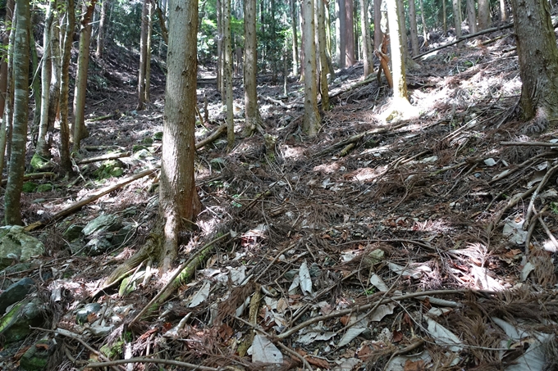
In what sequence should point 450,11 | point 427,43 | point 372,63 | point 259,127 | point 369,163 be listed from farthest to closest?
1. point 450,11
2. point 427,43
3. point 372,63
4. point 259,127
5. point 369,163

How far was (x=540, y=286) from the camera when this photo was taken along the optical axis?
2.15 meters

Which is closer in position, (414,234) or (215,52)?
(414,234)

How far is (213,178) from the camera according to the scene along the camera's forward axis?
19.7 ft

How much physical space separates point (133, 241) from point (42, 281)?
113 centimetres

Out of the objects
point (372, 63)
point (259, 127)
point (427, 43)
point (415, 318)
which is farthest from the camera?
point (427, 43)

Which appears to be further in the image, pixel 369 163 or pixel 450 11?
pixel 450 11

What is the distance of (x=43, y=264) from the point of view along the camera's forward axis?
4406 mm

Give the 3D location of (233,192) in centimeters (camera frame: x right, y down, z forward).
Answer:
(-76, 11, 560)

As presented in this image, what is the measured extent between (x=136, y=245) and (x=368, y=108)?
6884 millimetres

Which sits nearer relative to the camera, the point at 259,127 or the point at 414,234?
the point at 414,234

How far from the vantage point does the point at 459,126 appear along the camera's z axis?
18.0 feet

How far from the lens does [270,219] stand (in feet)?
13.9

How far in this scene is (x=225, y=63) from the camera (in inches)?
332

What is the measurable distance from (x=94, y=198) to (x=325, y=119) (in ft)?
18.4

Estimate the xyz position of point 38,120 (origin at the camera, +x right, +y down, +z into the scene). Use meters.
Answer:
(-7.83, -2.11, 10.85)

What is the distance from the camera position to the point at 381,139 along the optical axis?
6430mm

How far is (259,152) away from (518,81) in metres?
5.13

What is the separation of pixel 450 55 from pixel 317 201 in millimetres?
9855

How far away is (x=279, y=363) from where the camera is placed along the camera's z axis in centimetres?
221

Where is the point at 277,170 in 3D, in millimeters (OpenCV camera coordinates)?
(-24, -285, 6438)

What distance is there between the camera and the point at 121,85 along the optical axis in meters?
21.1

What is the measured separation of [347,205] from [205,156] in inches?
166
